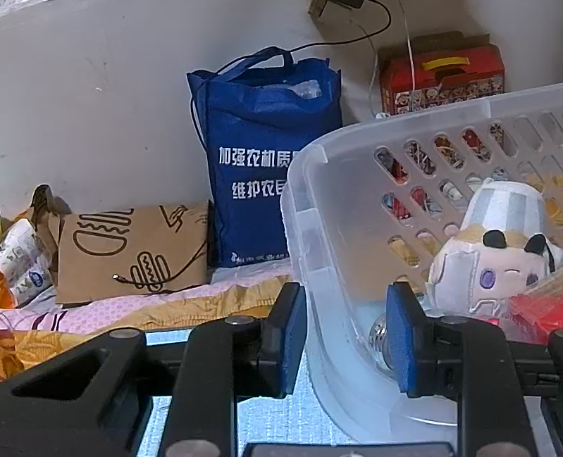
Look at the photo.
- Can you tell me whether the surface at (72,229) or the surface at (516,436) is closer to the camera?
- the surface at (516,436)
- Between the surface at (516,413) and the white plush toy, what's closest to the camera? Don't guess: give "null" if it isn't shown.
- the surface at (516,413)
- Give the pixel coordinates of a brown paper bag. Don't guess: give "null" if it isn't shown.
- (129,251)
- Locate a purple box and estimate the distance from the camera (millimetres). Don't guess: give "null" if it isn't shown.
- null
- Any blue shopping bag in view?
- yes
